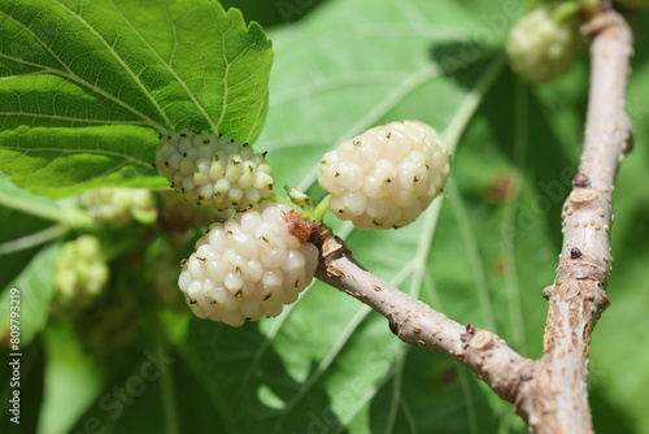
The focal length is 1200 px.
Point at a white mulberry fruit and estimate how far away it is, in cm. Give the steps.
Location: (248, 267)
Endpoints: (187, 300), (303, 239)
Apparent span = sqrt((303 - 187)**2 + (300 - 239)**2) = 131 px
True span ~ 1.8 cm
Depth = focal length * true span / apparent span = 1200 * 1.8 / 131 = 16.5 cm
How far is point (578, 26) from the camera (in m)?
0.247
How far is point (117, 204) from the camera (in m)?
0.223
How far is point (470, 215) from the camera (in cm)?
24.6
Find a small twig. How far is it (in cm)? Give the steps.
Location: (422, 321)
Endpoints: (316, 243), (526, 378)
Apparent span = sqrt((526 - 316)**2 + (378 - 243)**2) = 250 px
True span ~ 3.4 cm
Depth = focal length * true span / apparent span = 1200 * 3.4 / 250 = 16.3 cm
